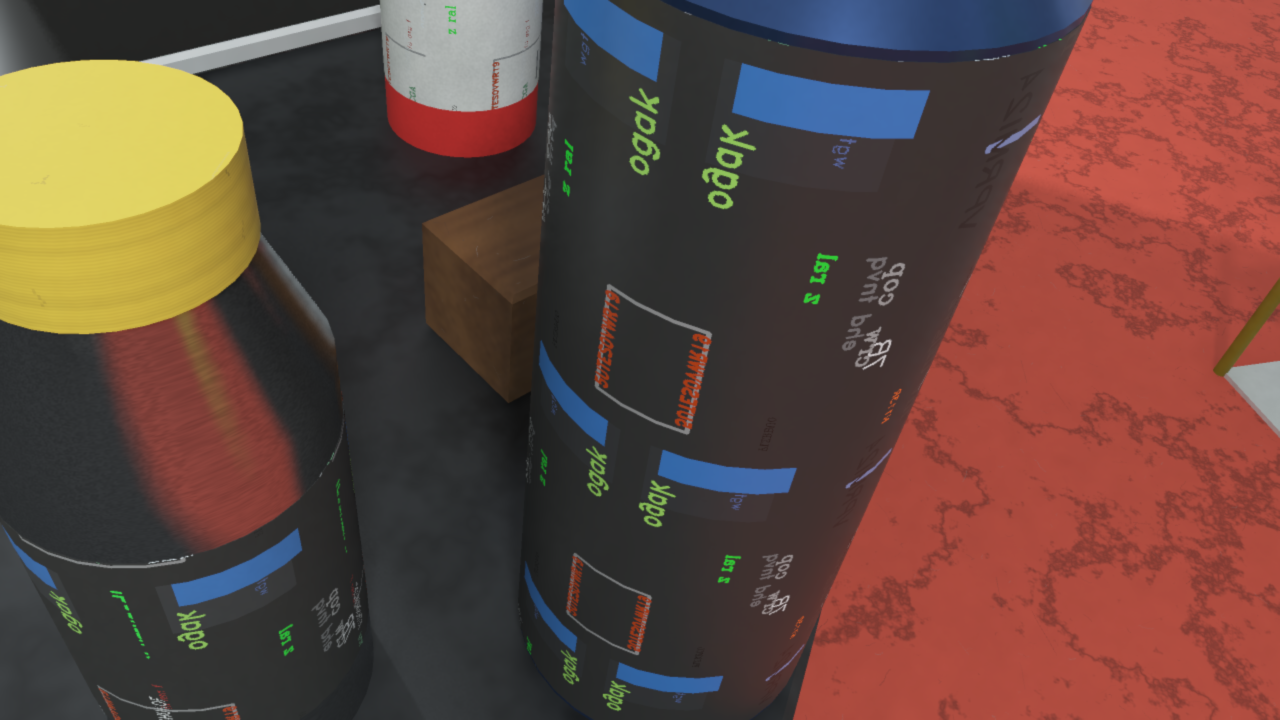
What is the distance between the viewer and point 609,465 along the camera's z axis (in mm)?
127

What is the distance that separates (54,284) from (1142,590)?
1.28m

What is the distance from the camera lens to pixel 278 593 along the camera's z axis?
0.433 feet

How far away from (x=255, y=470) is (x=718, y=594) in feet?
0.20

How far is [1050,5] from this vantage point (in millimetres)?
89

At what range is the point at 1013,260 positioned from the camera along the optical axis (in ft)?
5.28

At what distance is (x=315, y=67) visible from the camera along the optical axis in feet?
1.04

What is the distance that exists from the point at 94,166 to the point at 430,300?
0.13m

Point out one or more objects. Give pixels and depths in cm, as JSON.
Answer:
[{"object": "bottle", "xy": [170, 408], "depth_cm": 10.7}]

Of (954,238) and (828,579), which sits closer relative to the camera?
(954,238)

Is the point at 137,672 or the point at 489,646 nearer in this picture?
the point at 137,672

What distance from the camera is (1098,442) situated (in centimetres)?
133.9

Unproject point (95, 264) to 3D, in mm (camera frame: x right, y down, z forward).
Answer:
(-51, -9, 95)

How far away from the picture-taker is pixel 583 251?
111 mm

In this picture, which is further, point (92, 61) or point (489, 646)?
point (489, 646)

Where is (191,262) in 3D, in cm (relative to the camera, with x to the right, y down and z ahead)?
(-4.4, -1.0, 10.1)

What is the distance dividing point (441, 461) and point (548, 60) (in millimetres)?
173

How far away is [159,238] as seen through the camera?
96 mm
